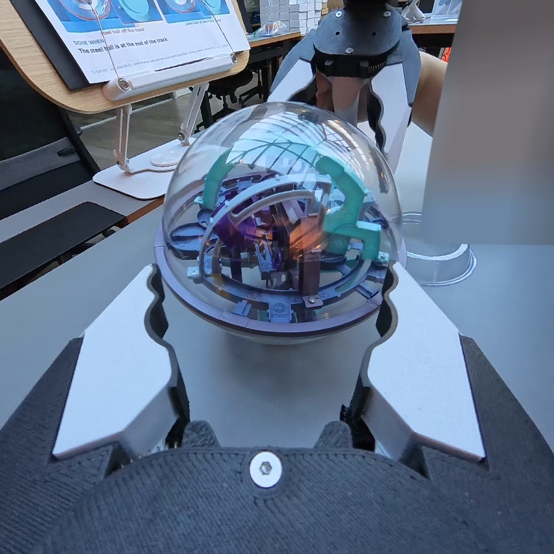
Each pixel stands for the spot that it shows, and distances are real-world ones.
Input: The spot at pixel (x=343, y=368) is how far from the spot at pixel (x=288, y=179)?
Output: Roughly 144 mm.
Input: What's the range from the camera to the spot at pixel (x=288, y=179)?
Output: Roughly 126 mm.
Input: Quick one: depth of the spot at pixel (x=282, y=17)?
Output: Roughly 2669 mm.
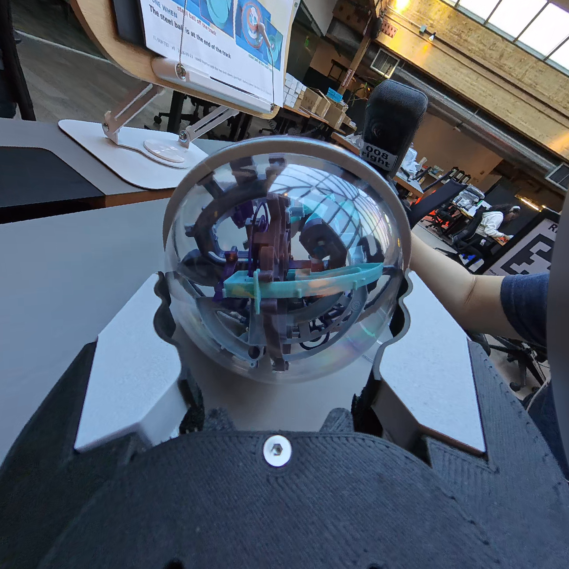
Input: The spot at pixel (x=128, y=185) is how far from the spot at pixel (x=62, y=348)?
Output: Roughly 232 mm.
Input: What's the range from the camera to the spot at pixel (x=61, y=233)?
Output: Roughly 211 mm.
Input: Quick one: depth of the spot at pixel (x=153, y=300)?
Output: Roughly 100 mm.
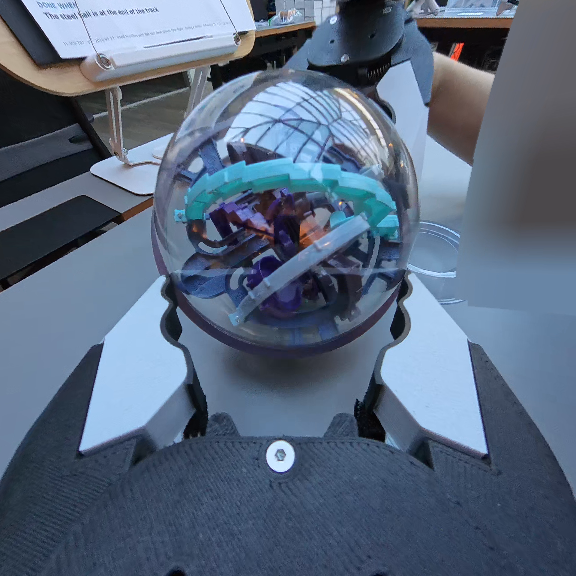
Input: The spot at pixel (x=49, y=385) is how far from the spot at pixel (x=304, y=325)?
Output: Roughly 199 mm.
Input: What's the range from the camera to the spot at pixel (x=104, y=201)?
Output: Roughly 336 mm.
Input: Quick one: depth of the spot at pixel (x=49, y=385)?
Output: Roughly 177 mm.
